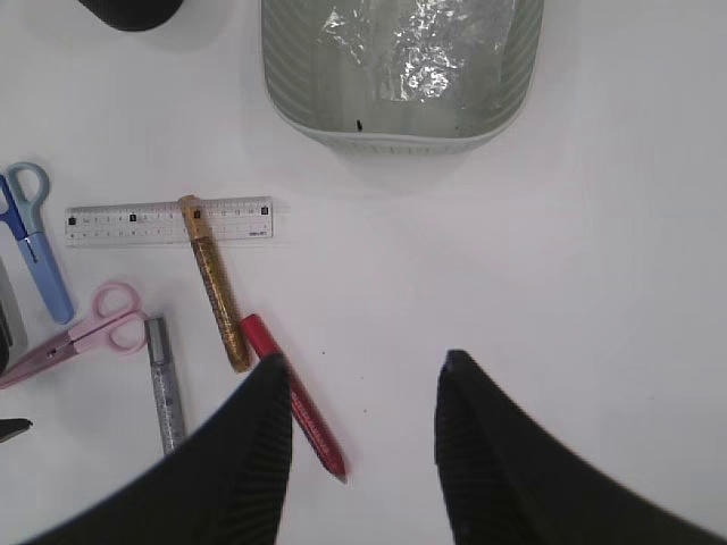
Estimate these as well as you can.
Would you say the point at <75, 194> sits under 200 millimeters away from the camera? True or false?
false
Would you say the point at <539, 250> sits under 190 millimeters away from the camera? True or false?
false
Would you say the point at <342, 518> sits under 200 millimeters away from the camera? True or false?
false
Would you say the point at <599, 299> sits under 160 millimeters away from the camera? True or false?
false
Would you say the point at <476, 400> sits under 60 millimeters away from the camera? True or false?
false
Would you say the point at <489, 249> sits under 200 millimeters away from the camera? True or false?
false
